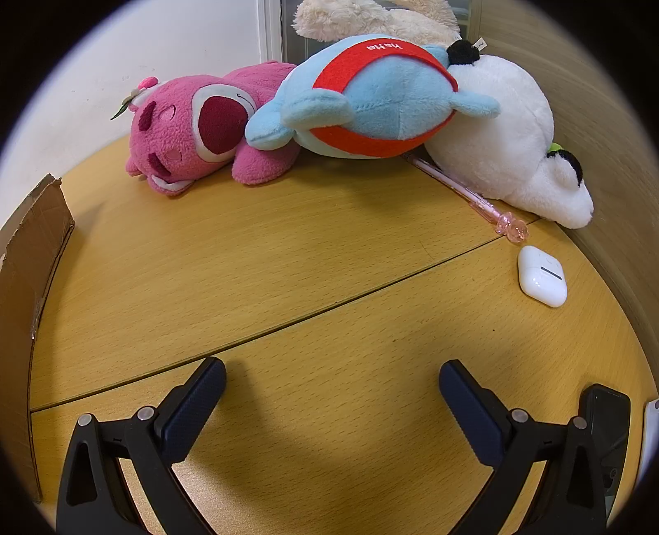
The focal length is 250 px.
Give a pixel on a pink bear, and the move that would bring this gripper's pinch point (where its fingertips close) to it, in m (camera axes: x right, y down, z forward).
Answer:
[193,131], offset (-0.111, -0.159, 0.023)

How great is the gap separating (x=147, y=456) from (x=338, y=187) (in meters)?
0.204

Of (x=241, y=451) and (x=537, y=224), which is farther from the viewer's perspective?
(x=537, y=224)

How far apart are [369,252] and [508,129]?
0.136 m

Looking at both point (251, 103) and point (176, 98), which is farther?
point (251, 103)

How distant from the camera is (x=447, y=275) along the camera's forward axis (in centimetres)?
14.2

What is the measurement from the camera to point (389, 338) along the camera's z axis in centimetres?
11.8

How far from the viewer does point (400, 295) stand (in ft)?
0.437

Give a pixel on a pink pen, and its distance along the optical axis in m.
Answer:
(463,191), 0.182 m

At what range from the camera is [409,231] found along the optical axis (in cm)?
16.4

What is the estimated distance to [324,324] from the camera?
124 mm

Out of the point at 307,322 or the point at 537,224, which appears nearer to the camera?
the point at 307,322

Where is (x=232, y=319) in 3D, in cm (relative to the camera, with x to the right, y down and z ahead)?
(-5.2, 1.8, 12.6)

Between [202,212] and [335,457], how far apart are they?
0.630ft

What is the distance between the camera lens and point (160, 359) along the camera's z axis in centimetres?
10.9

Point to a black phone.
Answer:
(609,423)

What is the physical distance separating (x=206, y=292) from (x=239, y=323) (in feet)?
0.102

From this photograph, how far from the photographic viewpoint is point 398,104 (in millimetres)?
103

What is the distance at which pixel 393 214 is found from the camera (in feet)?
0.572

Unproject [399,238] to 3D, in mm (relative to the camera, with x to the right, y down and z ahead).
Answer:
(44, -31, 160)
